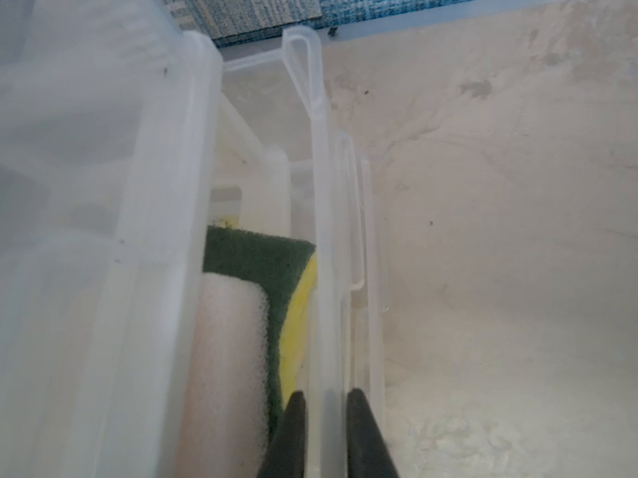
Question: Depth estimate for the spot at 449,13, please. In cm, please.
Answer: around 27.8 centimeters

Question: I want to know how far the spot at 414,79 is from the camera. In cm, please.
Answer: around 25.4 centimeters

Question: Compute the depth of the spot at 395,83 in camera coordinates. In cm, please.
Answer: around 25.7 centimeters

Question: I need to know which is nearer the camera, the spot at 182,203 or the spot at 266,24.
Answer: the spot at 182,203

